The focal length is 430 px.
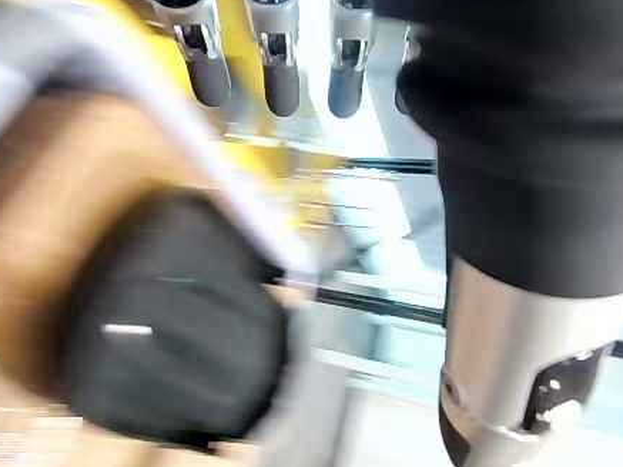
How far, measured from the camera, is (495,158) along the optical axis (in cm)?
5.8

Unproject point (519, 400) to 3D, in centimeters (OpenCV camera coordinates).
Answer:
(4.3, 3.4, 8.7)

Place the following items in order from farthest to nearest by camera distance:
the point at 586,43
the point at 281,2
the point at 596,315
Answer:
the point at 281,2 → the point at 596,315 → the point at 586,43

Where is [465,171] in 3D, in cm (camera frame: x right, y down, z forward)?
(2.4, -1.0, 6.5)

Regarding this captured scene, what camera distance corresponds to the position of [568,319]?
0.222 feet

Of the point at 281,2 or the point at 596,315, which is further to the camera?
the point at 281,2

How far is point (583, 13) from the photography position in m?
0.04

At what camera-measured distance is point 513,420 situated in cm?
9.2

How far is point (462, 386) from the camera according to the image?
95 mm

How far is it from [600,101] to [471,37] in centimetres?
1.7

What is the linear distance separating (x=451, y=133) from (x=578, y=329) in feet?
0.13

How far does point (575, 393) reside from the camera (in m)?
0.08

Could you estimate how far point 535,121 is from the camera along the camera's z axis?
0.05 metres

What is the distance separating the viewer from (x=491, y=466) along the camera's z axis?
115 millimetres

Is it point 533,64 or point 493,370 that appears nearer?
point 533,64

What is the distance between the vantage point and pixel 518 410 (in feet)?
0.29

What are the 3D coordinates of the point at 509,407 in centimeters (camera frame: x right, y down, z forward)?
(4.2, 3.7, 9.0)

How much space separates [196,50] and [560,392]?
140 millimetres

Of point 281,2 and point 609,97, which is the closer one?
point 609,97

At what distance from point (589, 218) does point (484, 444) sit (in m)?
0.07

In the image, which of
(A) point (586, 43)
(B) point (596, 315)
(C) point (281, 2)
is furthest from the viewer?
(C) point (281, 2)
